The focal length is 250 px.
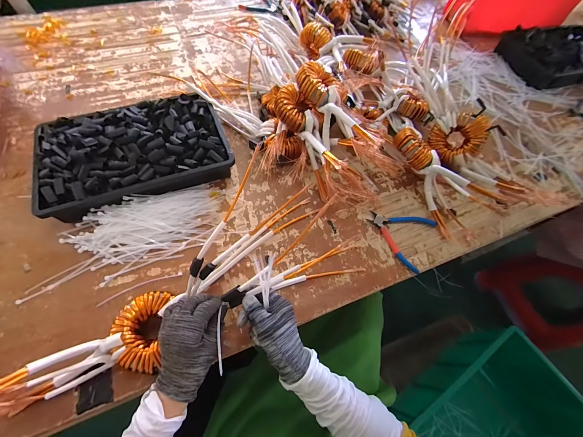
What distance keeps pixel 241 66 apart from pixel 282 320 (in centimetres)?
75.7

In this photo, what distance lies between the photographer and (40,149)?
49.2 cm

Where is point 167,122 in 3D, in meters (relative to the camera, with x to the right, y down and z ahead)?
(-0.272, -0.211, 0.556)

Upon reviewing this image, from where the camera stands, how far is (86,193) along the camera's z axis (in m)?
0.468

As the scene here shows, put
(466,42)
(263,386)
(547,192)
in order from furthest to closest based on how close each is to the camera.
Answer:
(466,42) → (547,192) → (263,386)

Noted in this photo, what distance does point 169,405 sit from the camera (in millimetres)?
317

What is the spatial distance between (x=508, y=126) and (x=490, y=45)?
40.7 centimetres

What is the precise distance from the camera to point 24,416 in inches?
14.11

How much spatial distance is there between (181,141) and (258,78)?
1.203 feet

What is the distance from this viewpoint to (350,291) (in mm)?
476

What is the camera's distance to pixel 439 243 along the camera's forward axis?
53.3 centimetres

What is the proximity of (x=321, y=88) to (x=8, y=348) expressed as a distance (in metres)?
0.706

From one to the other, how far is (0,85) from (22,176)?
1.162 feet

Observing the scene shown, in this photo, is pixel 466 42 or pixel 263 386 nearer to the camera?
pixel 263 386

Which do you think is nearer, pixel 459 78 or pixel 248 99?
pixel 248 99

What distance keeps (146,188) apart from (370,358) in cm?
60.6

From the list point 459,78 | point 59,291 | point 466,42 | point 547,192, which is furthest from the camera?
point 466,42

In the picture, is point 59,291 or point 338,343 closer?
point 59,291

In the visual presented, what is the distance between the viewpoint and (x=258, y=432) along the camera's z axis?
0.449 metres

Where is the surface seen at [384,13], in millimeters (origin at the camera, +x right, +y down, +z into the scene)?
(317, -697, 857)

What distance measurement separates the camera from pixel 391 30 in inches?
33.78

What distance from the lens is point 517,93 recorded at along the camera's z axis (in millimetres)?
780

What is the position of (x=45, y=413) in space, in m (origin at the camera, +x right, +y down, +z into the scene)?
(-0.352, 0.280, 0.362)
